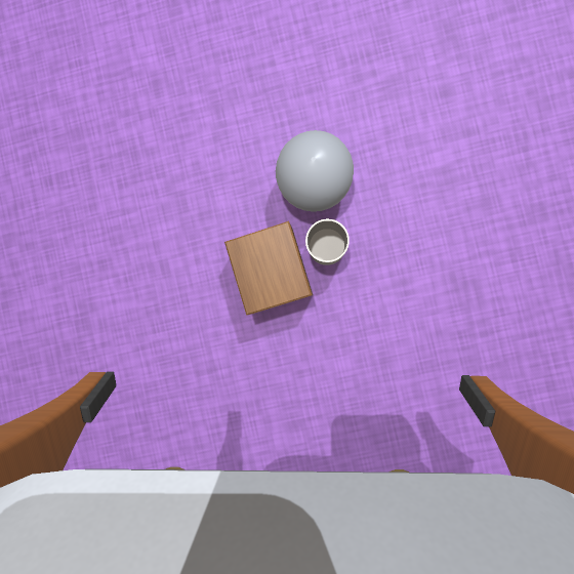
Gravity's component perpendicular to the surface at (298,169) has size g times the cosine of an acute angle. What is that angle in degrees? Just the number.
24

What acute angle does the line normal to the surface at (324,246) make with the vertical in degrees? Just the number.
0

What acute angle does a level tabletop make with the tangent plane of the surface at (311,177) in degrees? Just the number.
25

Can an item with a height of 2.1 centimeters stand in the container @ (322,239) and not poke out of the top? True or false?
True

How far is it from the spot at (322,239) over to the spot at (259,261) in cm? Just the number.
6.0

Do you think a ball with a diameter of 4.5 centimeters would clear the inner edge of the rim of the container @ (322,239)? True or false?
False

